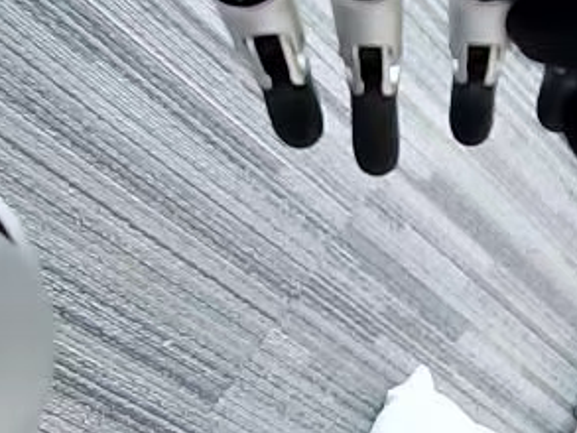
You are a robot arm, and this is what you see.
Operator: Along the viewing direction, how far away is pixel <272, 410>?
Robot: Approx. 627 mm
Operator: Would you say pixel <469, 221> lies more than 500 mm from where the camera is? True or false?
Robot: True
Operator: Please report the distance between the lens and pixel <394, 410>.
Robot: Approx. 620 mm
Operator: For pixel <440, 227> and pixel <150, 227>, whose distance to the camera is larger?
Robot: Pixel <440, 227>
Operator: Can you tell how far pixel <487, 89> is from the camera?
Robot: Approx. 165 mm
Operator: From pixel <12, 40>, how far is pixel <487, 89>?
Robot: Approx. 488 mm
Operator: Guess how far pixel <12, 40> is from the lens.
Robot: Approx. 559 mm
